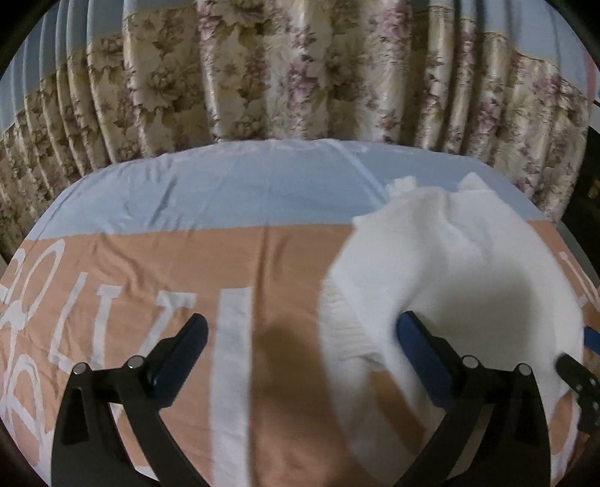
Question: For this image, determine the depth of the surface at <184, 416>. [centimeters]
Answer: Roughly 9.4 centimeters.

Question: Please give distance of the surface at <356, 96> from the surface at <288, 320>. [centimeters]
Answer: Roughly 59.8 centimeters.

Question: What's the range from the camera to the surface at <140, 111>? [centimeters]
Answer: The depth is 40.4 centimeters.

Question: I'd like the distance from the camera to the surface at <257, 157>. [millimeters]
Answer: The camera is 328 millimeters from the surface at <257, 157>.

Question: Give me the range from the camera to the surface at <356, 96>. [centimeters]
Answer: 51.0 centimeters.

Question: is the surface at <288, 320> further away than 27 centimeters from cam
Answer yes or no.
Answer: No.

